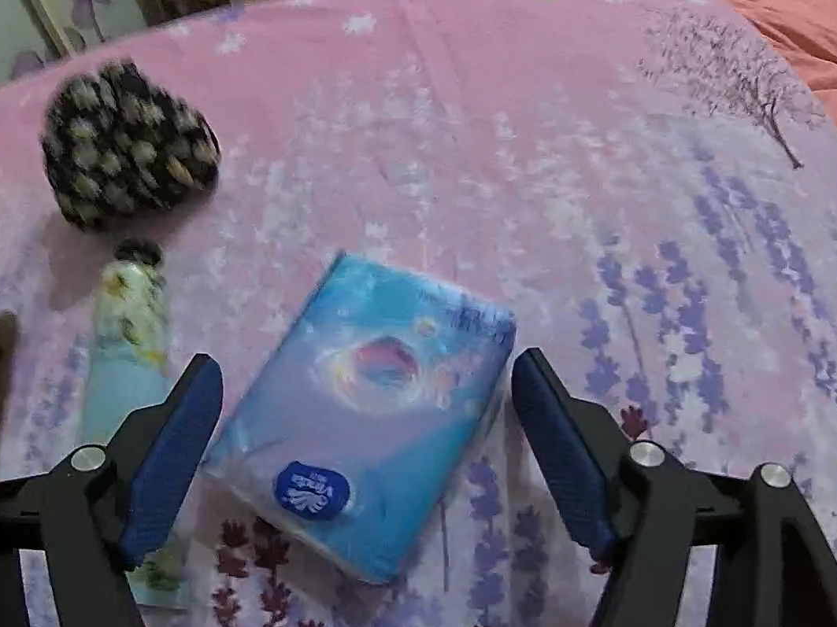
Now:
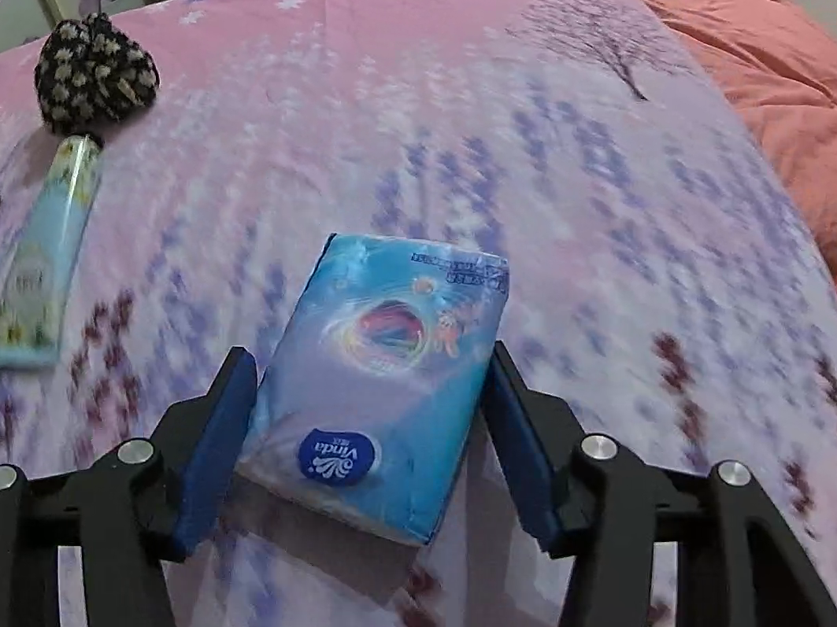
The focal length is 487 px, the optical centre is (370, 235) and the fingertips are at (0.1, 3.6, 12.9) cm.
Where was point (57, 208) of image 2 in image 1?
[127, 378]
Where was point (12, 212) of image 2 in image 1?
[47, 350]
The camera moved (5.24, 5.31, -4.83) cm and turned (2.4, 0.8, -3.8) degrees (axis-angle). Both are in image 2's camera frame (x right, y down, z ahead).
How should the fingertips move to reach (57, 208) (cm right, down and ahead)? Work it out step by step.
In image 1: (127, 378)
Lens distortion: too large to triangulate
Depth ≈ 16.7 cm
Right of the camera ≈ -12.6 cm
Down from the camera ≈ -1.1 cm
From the fingertips = (right, down, depth) − fingertips = (-12.6, -1.1, 16.7) − (0.1, 3.6, 12.9) = (-12.7, -4.7, 3.8) cm
Would the fingertips close on that exact spot? no
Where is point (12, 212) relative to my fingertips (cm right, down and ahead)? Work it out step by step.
In image 1: (47, 350)
Lens distortion: too large to triangulate
Depth ≈ 19.8 cm
Right of the camera ≈ -18.1 cm
Down from the camera ≈ -1.1 cm
From the fingertips = (right, down, depth) − fingertips = (-18.1, -1.1, 19.8) − (0.1, 3.6, 12.9) = (-18.2, -4.7, 6.9) cm
Would the fingertips close on that exact spot? no
